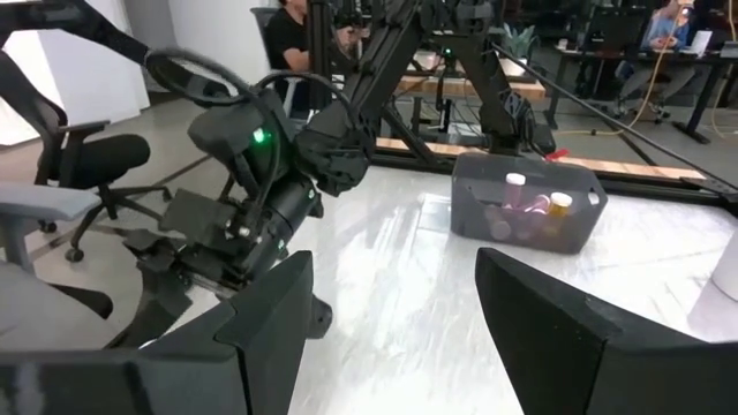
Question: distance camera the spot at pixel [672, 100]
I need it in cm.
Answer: Looks like 316.2 cm.

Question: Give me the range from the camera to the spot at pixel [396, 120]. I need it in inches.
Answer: About 28.6 in.

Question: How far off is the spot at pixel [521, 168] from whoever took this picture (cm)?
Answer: It's roughly 58.6 cm from the lens.

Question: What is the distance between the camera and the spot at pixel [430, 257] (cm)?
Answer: I'd say 49.0 cm.

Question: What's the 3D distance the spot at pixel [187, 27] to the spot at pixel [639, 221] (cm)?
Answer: 408.4 cm or so.

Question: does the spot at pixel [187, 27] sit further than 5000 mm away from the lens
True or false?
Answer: False

